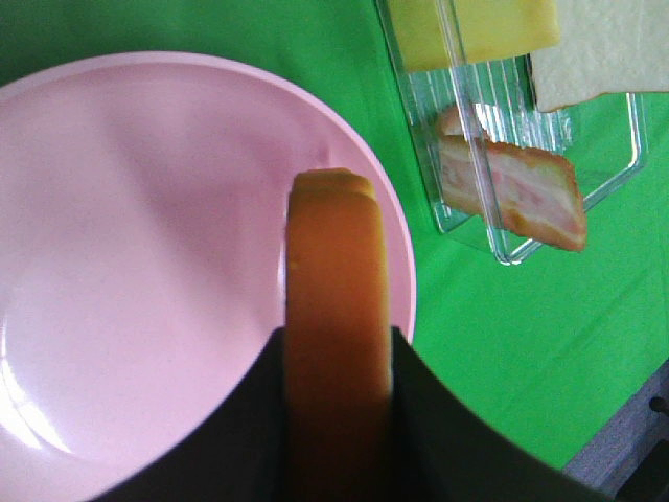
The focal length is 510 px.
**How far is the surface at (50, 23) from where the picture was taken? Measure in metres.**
0.176 m

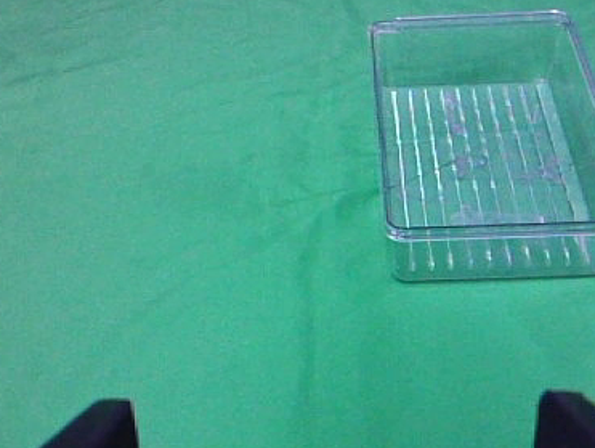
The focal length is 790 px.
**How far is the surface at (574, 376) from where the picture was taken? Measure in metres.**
0.394 m

